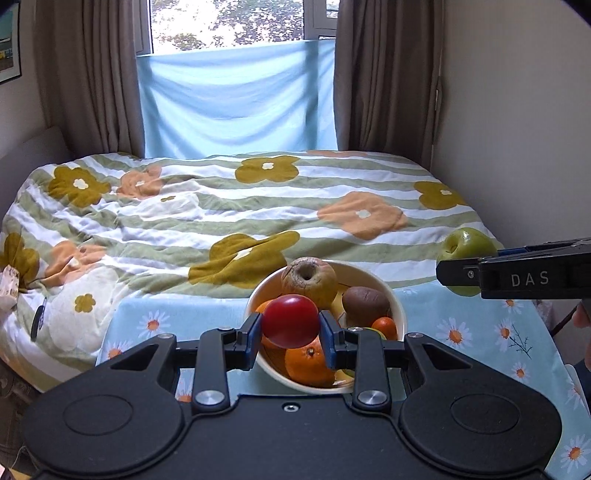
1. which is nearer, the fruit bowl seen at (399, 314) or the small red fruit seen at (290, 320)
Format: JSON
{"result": "small red fruit"}
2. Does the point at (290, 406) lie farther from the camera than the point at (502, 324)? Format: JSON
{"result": false}
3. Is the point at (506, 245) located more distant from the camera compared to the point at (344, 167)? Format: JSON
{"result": false}
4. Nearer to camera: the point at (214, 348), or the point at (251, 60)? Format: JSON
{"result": "point at (214, 348)"}
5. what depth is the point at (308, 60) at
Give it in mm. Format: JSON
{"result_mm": 1197}
